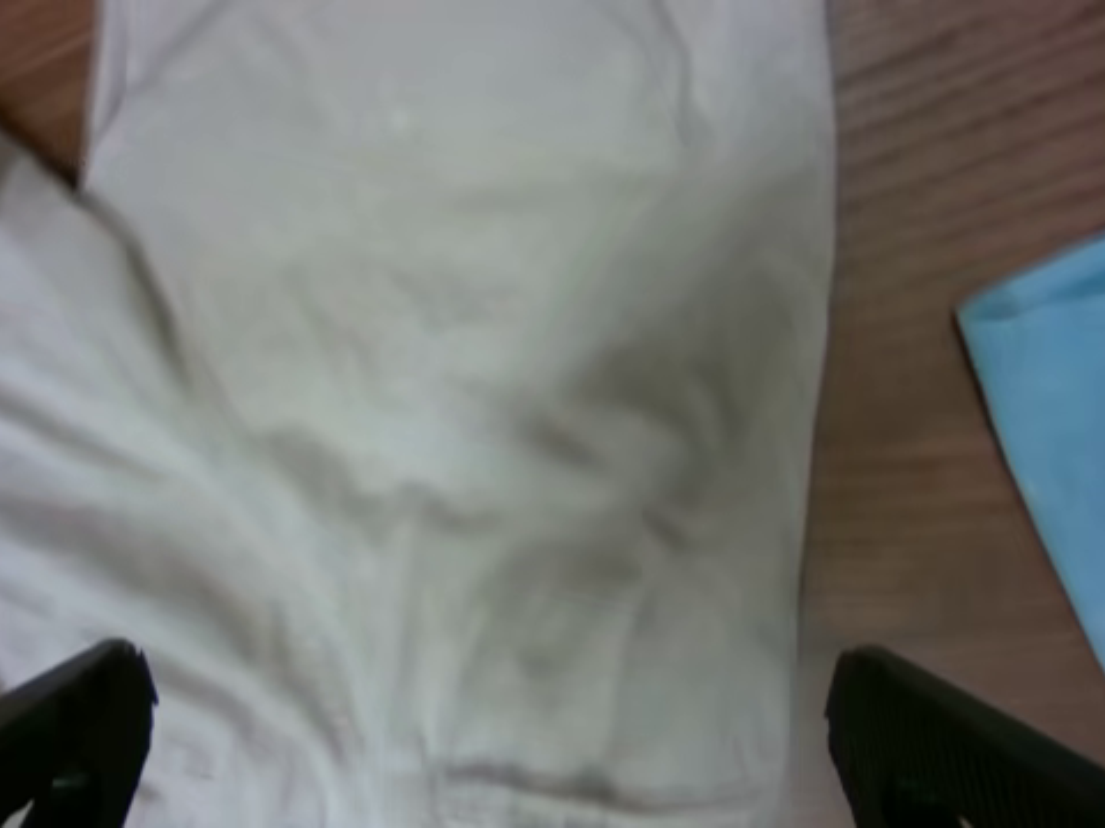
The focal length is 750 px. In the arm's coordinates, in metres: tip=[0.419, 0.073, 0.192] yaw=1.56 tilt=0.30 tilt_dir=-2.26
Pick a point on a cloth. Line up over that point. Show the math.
Cloth: at (323, 410)
Spot straight below the gripper: (614, 386)
Error right in the image ~ -0.118 m
Error up in the image ~ -0.016 m
Image right, in the arm's axes = (cos(yaw), sin(yaw)) = (cos(1.56), sin(1.56)) = (0.011, 1.000)
Image up, in the arm's axes = (-sin(yaw), cos(yaw)) = (-1.000, 0.011)
Move = error right * image right + error up * image up = -0.118 * (0.011, 1.000) + (-0.016) * (-1.000, 0.011) = (0.015, -0.118) m
New position = tip + move = (0.419, 0.073) + (0.015, -0.118) = (0.434, -0.045) m
Length of the move = sqrt(0.015**2 + (-0.118)**2) = 0.119 m
Lined up before moving (within 0.02 m)? 0.119 >= 0.02, so no
